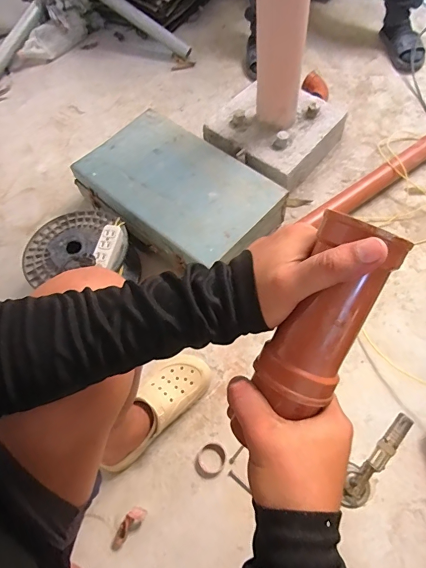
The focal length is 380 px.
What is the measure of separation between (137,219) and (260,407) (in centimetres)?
74.2

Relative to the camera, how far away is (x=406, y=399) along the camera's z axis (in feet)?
2.648

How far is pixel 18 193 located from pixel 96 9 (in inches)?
32.90

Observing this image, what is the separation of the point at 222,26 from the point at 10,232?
3.558 ft

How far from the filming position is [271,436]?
0.843ft

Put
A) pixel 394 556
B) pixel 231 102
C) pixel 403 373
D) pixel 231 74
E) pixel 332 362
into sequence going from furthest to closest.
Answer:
pixel 231 74
pixel 231 102
pixel 403 373
pixel 394 556
pixel 332 362

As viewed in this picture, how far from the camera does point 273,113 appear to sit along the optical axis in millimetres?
1004

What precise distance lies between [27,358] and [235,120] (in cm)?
94.3

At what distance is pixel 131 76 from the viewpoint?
1.350m

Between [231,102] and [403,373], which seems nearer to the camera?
[403,373]

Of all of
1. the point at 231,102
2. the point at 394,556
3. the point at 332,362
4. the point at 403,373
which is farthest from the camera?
the point at 231,102

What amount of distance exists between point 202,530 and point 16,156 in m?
1.178

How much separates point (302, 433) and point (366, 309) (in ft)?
0.321

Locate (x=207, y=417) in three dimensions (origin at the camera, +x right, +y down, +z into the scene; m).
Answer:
(-0.012, 0.286, 0.820)

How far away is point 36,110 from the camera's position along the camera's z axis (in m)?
1.289

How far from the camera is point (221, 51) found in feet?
4.706

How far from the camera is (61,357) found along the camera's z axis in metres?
0.305

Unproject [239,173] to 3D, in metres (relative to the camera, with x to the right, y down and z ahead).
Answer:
(0.067, -0.273, 0.948)

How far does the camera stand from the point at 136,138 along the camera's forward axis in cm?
105.1

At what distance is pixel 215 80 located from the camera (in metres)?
1.332

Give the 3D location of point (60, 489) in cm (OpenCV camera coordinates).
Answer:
(-16.6, 22.4, 41.5)

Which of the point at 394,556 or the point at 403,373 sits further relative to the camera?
the point at 403,373

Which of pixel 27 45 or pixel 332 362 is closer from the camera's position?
pixel 332 362
